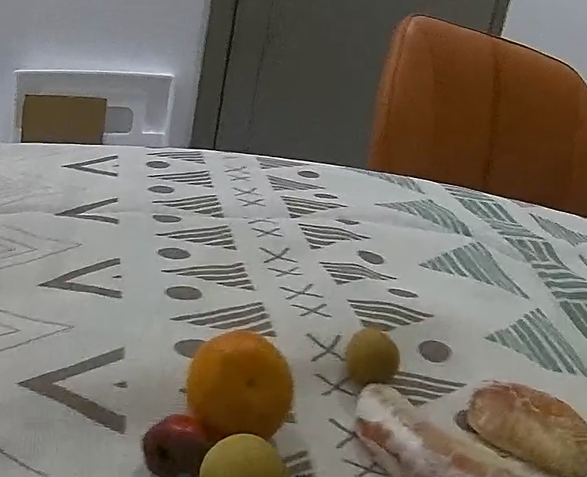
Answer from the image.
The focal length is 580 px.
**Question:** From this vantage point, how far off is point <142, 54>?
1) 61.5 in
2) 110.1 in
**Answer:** 1

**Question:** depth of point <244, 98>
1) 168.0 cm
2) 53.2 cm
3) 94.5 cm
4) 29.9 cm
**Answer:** 1

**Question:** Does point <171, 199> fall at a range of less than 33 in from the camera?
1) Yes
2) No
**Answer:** 1

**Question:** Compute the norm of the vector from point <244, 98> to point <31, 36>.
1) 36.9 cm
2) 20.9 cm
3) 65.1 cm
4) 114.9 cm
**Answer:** 3

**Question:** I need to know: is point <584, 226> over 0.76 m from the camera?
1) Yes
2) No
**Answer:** 2

